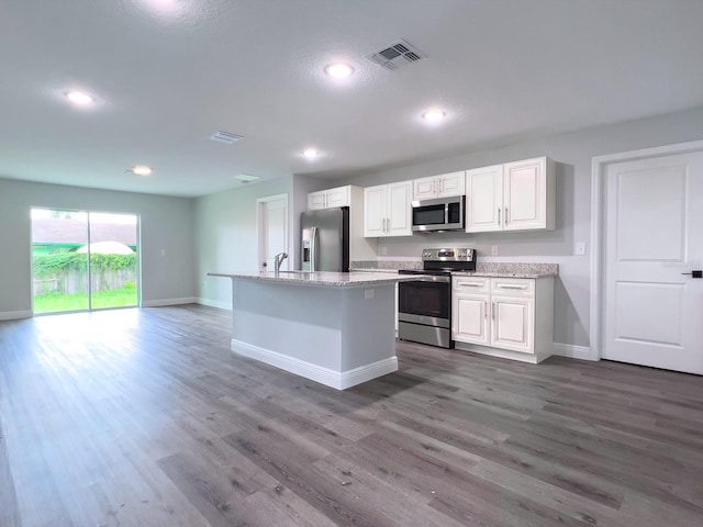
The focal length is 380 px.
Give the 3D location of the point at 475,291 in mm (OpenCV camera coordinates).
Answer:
(1361, 308, 4168)

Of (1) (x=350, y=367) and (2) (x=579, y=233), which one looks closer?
(1) (x=350, y=367)

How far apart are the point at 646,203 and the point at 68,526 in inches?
188

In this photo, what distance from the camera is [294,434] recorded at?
2.33 m

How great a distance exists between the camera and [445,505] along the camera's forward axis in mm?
1662

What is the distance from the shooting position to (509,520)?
1562 millimetres

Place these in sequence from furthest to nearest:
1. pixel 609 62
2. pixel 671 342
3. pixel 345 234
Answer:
pixel 345 234
pixel 671 342
pixel 609 62

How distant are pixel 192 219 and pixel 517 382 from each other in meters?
7.67

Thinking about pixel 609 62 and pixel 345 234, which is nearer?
pixel 609 62

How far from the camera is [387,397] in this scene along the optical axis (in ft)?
9.53

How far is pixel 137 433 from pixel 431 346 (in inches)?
125

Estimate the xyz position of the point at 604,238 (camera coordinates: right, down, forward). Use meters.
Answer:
(2.57, -0.25, 3.85)

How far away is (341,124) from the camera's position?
373 cm

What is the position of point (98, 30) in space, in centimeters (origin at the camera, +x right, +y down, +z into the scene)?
(-145, -133, 216)

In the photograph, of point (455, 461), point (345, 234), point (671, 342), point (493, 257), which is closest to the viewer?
point (455, 461)

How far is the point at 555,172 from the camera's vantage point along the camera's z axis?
4055 mm

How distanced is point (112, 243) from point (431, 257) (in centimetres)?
646

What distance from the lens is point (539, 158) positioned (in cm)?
387

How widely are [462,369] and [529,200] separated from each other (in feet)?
6.16

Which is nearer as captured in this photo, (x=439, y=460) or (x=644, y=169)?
(x=439, y=460)

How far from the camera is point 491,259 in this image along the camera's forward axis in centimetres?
459

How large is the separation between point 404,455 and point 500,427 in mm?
729

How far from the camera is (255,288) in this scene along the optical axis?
3.99m
